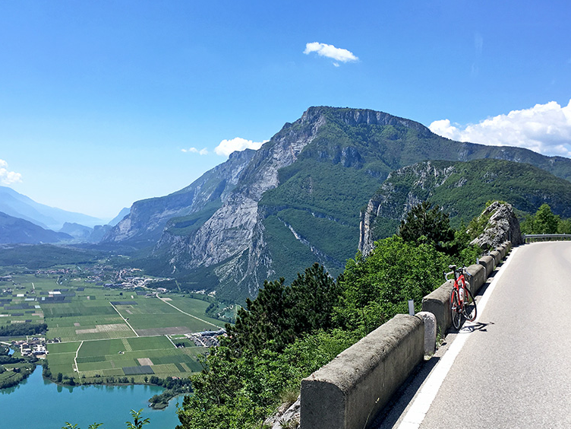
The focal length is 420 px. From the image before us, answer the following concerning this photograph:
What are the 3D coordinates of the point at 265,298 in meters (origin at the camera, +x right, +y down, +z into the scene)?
(-0.80, 3.41, 17.00)

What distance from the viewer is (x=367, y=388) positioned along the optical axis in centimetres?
414

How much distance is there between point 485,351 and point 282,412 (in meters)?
3.70

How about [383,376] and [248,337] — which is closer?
[383,376]

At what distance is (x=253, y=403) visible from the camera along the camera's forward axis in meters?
8.10

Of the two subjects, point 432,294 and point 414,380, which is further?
point 432,294

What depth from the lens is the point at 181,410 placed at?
13.8 meters

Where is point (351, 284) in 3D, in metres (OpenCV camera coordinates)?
(2.20, 2.34, 13.98)

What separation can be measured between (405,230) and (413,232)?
693 millimetres

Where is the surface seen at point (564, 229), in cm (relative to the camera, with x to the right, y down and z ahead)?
(4851, 267, 7194)

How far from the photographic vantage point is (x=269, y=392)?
7.98 meters

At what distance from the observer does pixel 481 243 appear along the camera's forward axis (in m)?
31.0

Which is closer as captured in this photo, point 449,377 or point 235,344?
point 449,377

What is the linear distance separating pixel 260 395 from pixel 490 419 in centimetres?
497

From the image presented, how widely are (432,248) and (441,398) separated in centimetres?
1301

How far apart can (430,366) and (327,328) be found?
778 centimetres

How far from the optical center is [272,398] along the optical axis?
7808 millimetres

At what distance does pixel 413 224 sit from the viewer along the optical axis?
76.1 feet

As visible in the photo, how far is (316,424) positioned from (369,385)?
749 mm

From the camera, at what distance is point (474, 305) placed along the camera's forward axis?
9.47m

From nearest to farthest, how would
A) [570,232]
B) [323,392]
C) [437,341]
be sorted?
[323,392] < [437,341] < [570,232]

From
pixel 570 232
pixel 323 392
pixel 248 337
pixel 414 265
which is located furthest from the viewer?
pixel 570 232

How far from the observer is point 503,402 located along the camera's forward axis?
4816mm
